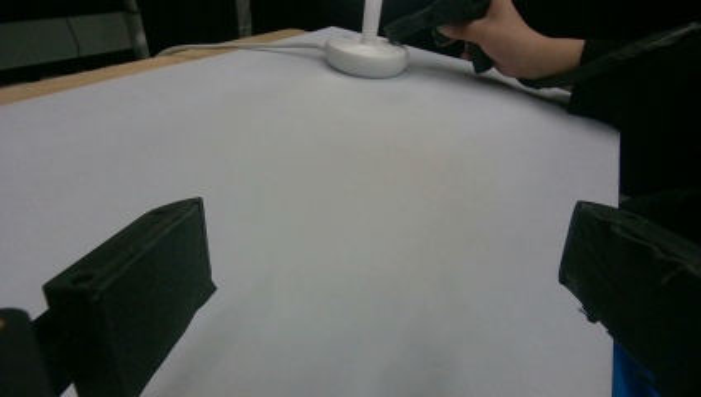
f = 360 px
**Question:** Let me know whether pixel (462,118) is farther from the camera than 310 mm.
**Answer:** Yep

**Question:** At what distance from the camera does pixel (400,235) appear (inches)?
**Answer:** Close to 10 in.

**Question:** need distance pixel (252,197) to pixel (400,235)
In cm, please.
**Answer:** Approximately 11 cm.

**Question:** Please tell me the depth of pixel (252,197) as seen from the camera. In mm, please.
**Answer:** Depth: 259 mm.

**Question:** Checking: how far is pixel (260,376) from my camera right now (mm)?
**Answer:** Looks like 159 mm.

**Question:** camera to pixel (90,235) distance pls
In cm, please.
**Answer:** I'd estimate 22 cm.

